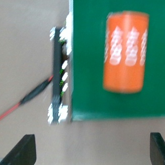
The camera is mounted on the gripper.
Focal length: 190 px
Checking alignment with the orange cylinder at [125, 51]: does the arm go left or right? right
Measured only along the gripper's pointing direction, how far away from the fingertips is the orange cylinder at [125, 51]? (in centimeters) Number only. 6
